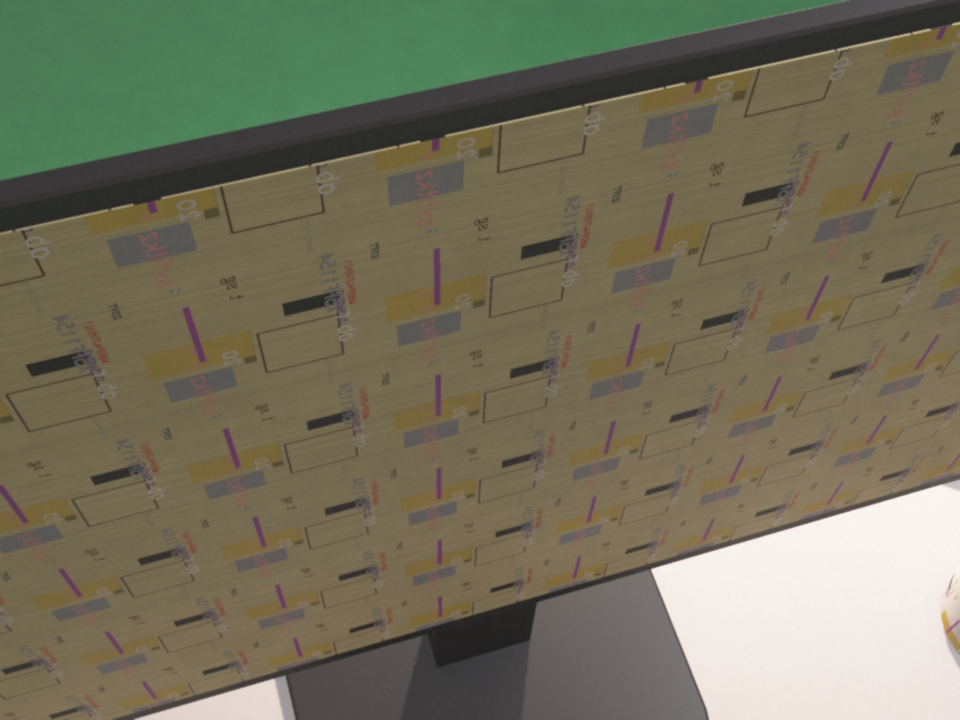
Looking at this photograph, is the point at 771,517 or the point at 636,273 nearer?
the point at 636,273

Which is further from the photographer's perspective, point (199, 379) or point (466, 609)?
point (466, 609)

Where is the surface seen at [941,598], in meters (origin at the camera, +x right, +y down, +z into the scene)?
(0.271, 0.140, 0.726)

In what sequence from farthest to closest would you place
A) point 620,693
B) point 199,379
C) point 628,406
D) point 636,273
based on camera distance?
point 620,693 → point 628,406 → point 636,273 → point 199,379

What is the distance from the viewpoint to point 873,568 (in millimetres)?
742

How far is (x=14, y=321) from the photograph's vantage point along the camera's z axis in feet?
1.00

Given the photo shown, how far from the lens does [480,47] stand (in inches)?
82.27

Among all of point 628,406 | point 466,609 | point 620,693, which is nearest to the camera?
point 628,406

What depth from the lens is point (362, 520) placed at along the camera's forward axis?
468 millimetres

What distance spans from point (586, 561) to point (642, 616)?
0.470ft

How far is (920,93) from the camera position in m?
0.34

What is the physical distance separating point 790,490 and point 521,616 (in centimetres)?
16.4

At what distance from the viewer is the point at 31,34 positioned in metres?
2.08

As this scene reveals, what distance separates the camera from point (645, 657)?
0.70 metres

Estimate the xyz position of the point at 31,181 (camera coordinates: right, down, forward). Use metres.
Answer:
(-0.099, -0.040, 0.274)

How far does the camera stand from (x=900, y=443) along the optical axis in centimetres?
57.9

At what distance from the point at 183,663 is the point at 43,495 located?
18.3 cm

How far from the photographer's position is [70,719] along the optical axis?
0.56 metres

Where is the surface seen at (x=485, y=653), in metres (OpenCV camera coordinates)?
(0.003, 0.166, 0.699)

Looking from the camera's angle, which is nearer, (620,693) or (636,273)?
(636,273)

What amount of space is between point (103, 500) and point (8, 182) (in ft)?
0.49

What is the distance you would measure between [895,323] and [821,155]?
0.13 metres

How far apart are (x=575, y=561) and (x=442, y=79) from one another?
157.6 centimetres
